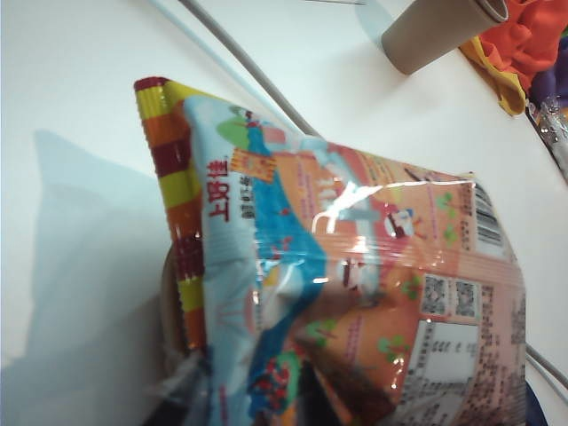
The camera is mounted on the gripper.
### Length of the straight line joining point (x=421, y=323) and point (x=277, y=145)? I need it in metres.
0.069

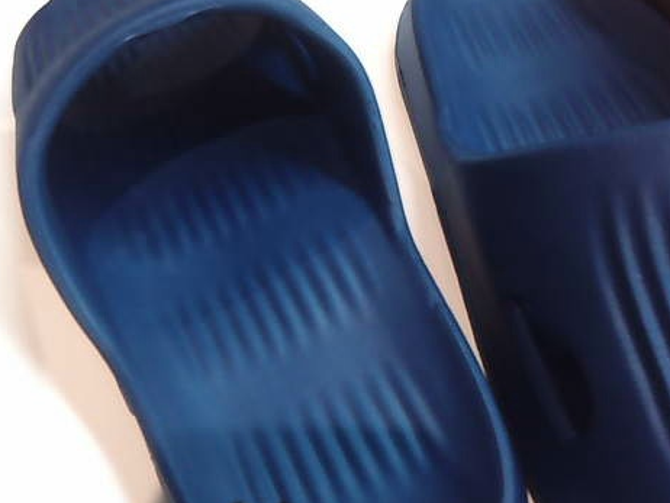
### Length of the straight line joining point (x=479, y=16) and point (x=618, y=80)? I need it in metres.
0.054

